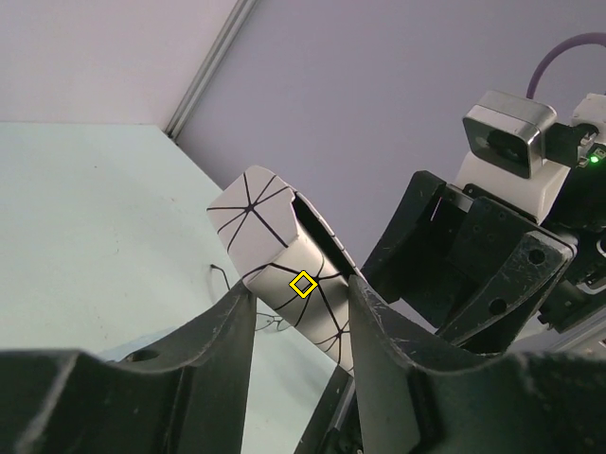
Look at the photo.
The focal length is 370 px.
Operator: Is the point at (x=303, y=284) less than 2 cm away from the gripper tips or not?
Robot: Yes.
